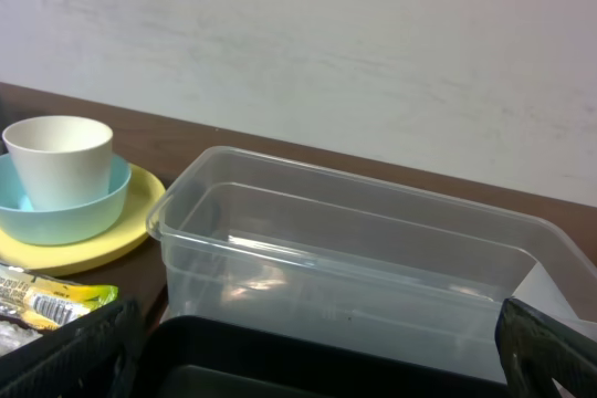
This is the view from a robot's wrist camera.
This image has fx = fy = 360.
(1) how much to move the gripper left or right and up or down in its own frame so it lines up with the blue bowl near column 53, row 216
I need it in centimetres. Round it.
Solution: 21 to the left and 6 down
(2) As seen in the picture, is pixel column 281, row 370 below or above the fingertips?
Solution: below
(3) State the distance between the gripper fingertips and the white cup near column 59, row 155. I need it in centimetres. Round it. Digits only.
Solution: 28
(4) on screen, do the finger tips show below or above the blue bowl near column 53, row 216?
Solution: below
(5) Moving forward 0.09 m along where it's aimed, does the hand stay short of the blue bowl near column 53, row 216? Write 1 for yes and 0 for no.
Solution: 1
